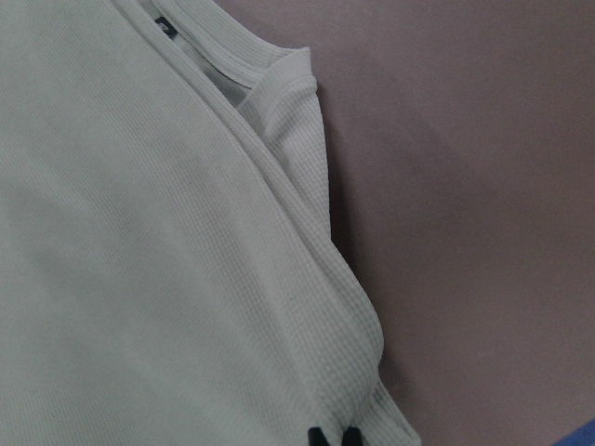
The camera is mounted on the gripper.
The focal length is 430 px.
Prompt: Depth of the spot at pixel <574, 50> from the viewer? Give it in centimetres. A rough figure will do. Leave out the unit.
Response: 21

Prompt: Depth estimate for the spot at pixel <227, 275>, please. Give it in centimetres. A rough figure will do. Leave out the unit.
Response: 20

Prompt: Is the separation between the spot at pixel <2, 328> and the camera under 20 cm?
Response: No

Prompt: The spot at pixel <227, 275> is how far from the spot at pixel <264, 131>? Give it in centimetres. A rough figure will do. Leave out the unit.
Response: 8

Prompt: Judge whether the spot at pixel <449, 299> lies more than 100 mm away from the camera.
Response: Yes

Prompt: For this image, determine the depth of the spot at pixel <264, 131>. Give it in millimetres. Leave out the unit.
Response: 230

